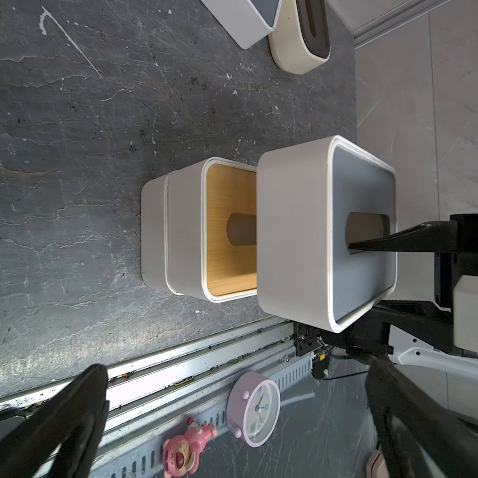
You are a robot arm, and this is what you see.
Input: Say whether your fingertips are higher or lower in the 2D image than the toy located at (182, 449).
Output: higher
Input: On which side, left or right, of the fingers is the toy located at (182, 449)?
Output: left
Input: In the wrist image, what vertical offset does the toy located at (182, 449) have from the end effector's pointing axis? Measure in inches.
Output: down by 10.1
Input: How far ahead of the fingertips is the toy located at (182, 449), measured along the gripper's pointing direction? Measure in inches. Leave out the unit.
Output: 4.0
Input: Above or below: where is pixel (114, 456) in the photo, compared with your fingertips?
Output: below
